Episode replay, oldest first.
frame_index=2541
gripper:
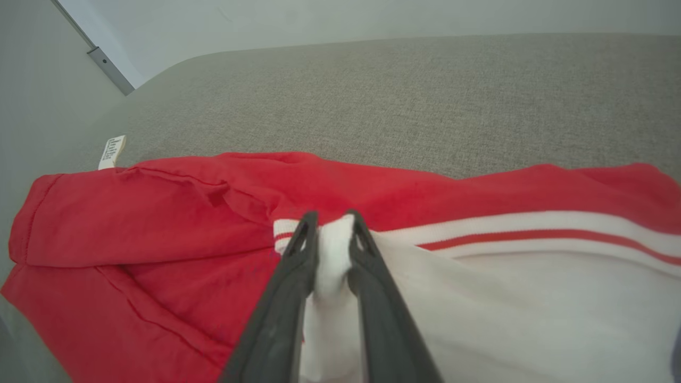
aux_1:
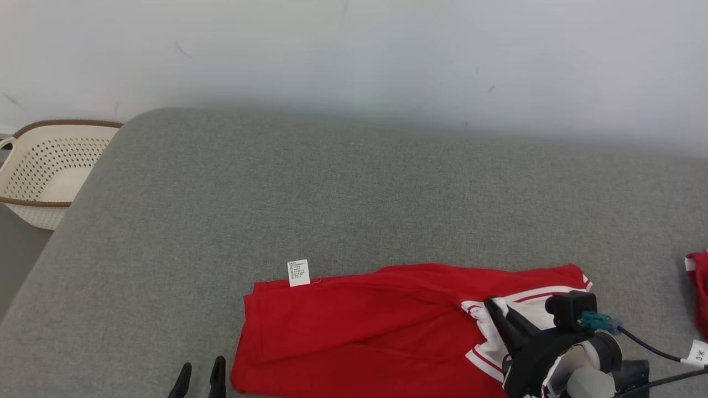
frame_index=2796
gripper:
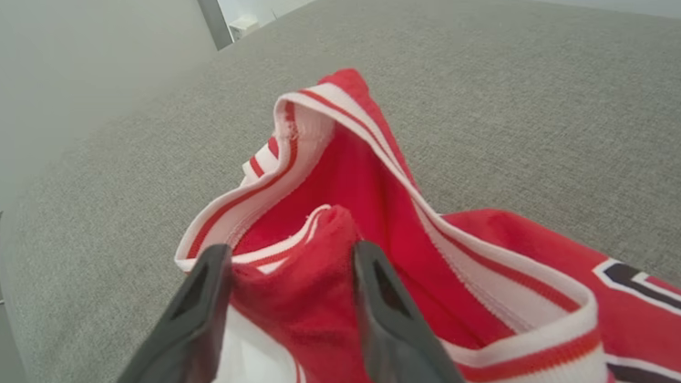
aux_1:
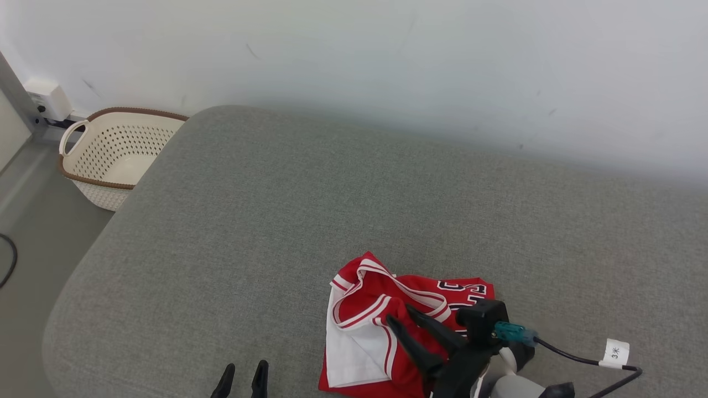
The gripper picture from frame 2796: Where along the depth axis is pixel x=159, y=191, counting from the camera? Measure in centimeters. 30.1
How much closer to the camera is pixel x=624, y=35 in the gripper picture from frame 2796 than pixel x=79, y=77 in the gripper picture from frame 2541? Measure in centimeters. 48.7
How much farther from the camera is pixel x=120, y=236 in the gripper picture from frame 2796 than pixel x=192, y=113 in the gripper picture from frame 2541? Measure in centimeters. 4.1
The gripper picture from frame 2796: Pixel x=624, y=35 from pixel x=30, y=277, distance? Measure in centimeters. 41.2
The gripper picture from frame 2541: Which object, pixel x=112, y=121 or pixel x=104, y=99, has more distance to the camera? pixel x=104, y=99
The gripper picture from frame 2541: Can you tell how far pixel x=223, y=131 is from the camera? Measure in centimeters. 20.9
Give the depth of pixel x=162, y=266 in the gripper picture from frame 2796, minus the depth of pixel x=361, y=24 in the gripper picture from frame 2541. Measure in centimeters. -21.0
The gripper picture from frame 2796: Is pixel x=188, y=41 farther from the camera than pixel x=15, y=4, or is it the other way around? pixel x=188, y=41
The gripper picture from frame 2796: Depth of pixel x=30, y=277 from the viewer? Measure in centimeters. 29.9
